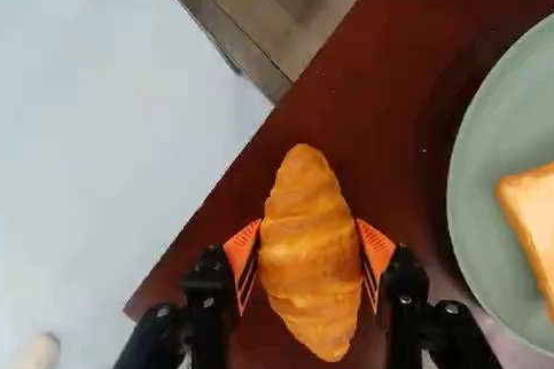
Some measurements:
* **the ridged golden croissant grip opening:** 5.9 centimeters
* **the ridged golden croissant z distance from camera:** 15.4 centimeters
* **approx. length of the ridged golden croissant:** 12.9 centimeters
